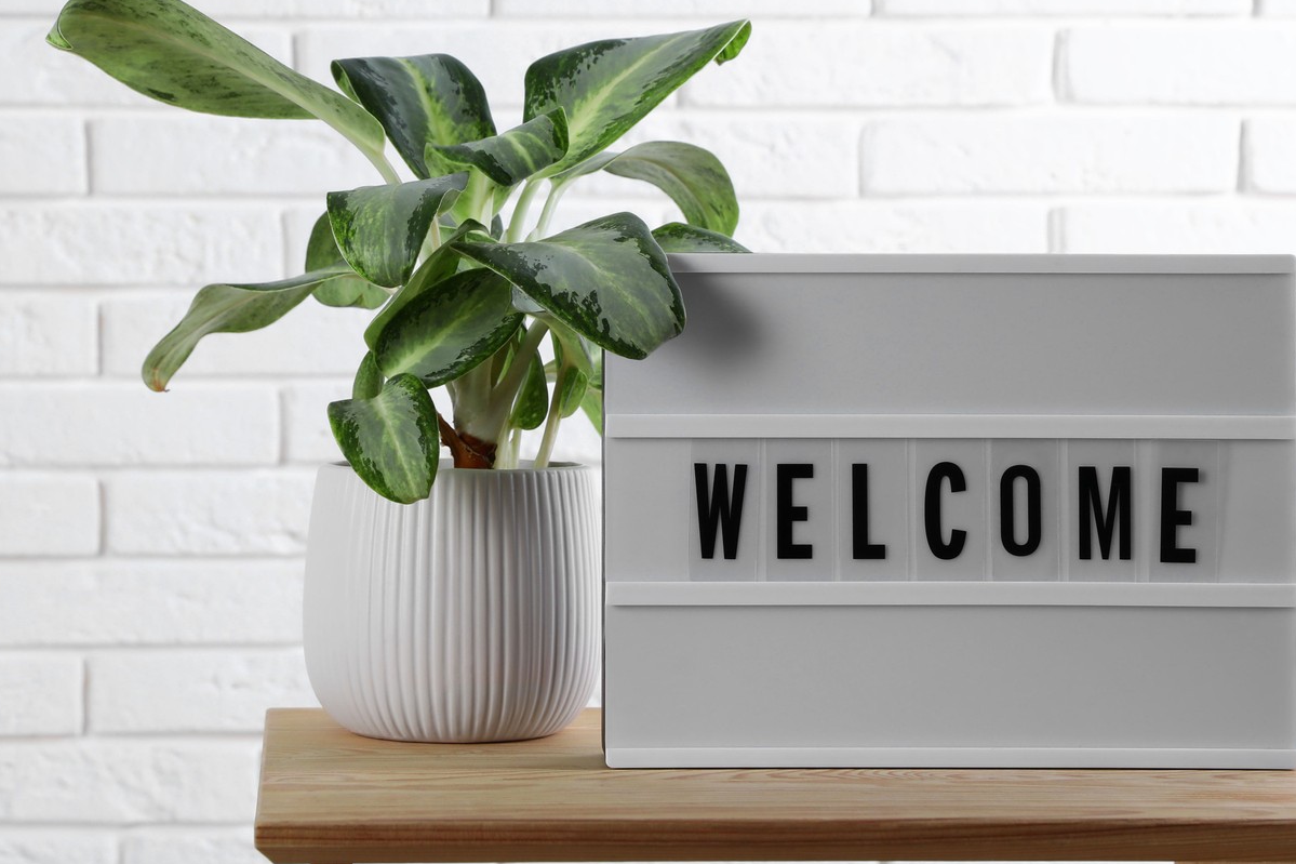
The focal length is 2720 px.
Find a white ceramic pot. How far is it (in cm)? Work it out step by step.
Location: (454, 603)
Edges: (303, 636), (599, 574)
Apparent span = √((599 − 303)² + (636 − 574)²) = 302 px
Physical span ≈ 13.5 cm
Depth = focal length × physical span / apparent span = 2720 × 13.5 / 302 = 121.6 cm
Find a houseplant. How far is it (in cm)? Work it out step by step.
Location: (456, 327)
Edges: (412, 60), (499, 738)
Apparent span = √((499 − 412)² + (738 − 60)²) = 684 px
Physical span ≈ 30.2 cm
Depth = focal length × physical span / apparent span = 2720 × 30.2 / 684 = 120.1 cm
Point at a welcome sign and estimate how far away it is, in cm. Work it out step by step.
Location: (960, 512)
Edges: (605, 536), (1290, 493)
Apparent span = √((1290 − 605)² + (536 − 493)²) = 686 px
Physical span ≈ 29.4 cm
Depth = focal length × physical span / apparent span = 2720 × 29.4 / 686 = 116.6 cm
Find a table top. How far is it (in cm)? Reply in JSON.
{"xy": [811, 809], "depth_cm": 109.0}
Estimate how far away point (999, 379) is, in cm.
116.9
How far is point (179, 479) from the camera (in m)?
1.600
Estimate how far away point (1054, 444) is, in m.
1.168
